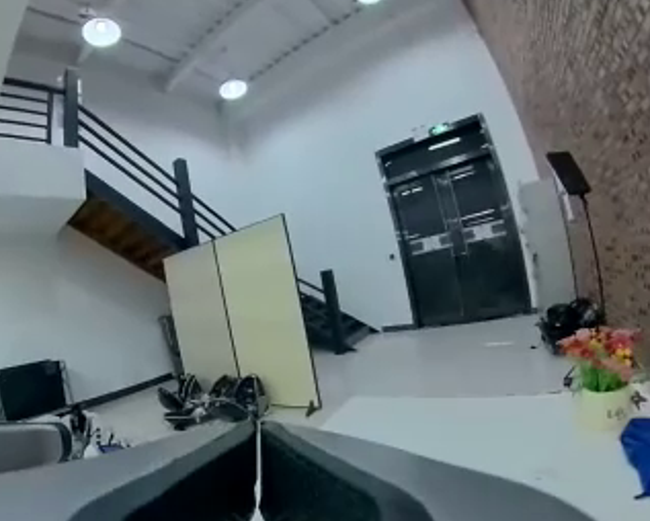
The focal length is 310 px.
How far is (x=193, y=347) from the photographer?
329.2cm

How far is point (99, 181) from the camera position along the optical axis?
3.037 meters

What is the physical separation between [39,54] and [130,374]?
546.3 centimetres

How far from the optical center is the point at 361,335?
549.3 centimetres

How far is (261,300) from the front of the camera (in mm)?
2905

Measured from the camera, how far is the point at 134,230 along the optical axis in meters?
3.646

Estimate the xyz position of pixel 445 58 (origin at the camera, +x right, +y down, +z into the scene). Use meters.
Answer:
(2.264, -3.555, 4.991)

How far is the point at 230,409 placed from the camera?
94.76 inches

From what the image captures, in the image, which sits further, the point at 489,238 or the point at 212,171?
the point at 212,171

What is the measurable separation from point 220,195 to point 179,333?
351.2 cm

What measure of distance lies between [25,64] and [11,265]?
3.246 metres

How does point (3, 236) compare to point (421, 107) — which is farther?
point (421, 107)

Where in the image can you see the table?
(507, 446)

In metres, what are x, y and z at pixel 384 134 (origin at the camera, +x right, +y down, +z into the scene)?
(1.143, -2.317, 5.606)

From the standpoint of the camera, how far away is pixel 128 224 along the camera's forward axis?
3535 millimetres

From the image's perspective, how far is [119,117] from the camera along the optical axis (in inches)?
170.09

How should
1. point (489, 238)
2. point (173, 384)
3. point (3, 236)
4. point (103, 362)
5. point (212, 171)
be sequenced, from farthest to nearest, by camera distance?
1. point (212, 171)
2. point (489, 238)
3. point (173, 384)
4. point (103, 362)
5. point (3, 236)

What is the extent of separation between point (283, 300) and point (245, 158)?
5117 mm
